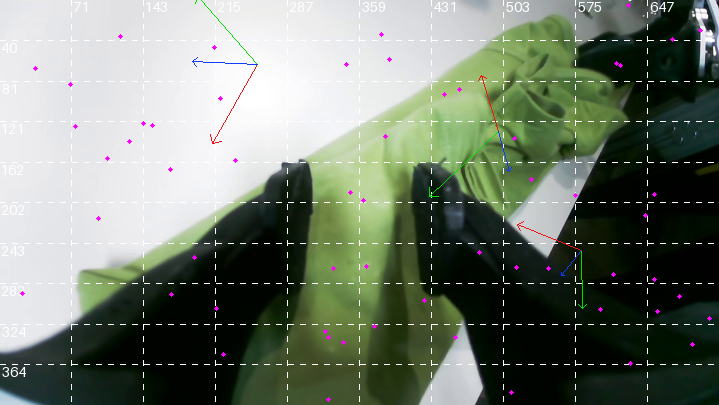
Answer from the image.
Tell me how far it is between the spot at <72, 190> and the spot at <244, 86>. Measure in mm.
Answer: About 89 millimetres
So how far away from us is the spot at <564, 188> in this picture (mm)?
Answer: About 237 millimetres
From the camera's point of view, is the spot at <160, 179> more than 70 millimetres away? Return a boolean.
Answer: True
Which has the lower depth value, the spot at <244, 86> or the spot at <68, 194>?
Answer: The spot at <68, 194>
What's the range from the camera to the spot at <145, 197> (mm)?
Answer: About 134 millimetres
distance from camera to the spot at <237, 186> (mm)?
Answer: About 149 millimetres
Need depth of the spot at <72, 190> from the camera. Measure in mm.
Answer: About 125 millimetres
